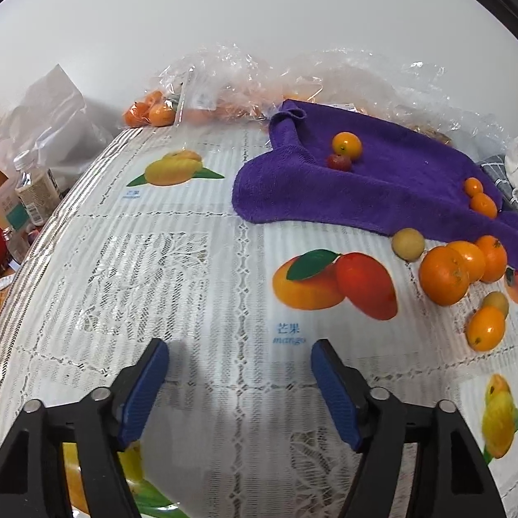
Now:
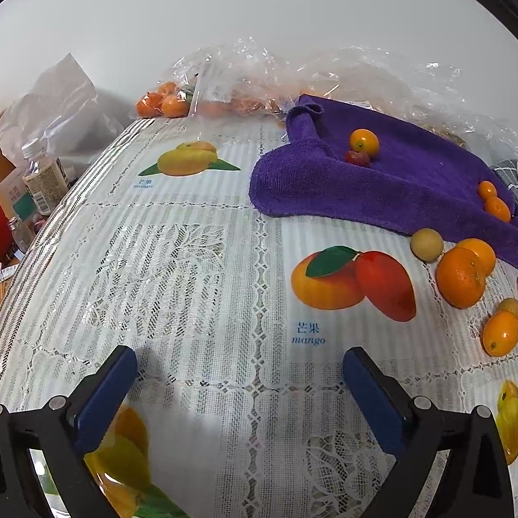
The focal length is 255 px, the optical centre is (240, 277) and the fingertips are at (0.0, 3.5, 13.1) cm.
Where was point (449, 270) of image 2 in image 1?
[430, 268]
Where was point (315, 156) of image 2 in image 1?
[294, 162]
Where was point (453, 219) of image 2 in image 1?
[434, 218]
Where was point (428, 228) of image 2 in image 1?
[410, 227]
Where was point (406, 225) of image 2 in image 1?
[387, 226]
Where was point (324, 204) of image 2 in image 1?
[304, 209]
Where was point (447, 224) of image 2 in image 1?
[429, 222]
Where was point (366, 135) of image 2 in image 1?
[348, 138]
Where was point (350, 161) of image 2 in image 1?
[330, 165]
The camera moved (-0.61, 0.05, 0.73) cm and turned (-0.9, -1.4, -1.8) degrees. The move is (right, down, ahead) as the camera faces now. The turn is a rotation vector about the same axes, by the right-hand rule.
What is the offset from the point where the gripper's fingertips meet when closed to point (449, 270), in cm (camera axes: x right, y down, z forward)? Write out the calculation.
Same point in image 1: (430, 268)
Lens distortion: too large to triangulate
Depth ≈ 12.2 cm
Right of the camera ≈ 13.4 cm
Down from the camera ≈ -0.5 cm
From the fingertips = (right, down, depth) - fingertips = (13.4, -0.5, 12.2) - (0.0, 3.5, 13.1) = (13.4, -4.0, -0.9) cm
If I closed now, would that point be between the fingertips? no
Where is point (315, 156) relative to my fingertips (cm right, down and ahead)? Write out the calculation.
Same point in image 1: (294, 162)
Lens distortion: too large to triangulate
Depth ≈ 14.9 cm
Right of the camera ≈ 5.0 cm
Down from the camera ≈ -8.0 cm
From the fingertips = (right, down, depth) - fingertips = (5.0, -8.0, 14.9) - (0.0, 3.5, 13.1) = (5.0, -11.5, 1.8) cm
If I closed now, would that point be between the fingertips? no
